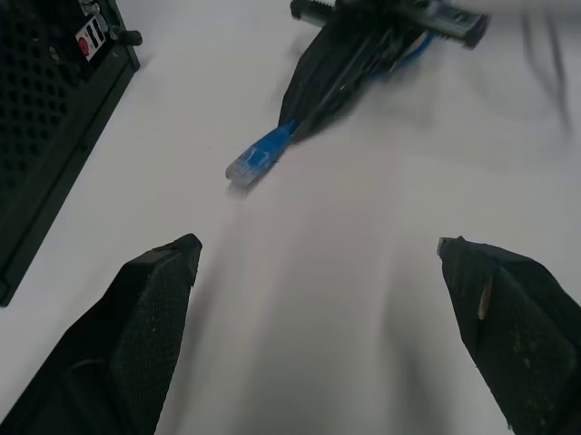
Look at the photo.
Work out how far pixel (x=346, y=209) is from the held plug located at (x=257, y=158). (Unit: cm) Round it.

approx. 5 cm

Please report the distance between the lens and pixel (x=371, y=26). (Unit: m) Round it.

approx. 0.19 m

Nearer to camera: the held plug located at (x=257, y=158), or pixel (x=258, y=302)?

pixel (x=258, y=302)

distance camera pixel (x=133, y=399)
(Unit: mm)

approx. 63 mm

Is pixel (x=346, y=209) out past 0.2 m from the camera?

no

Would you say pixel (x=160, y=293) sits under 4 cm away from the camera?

no

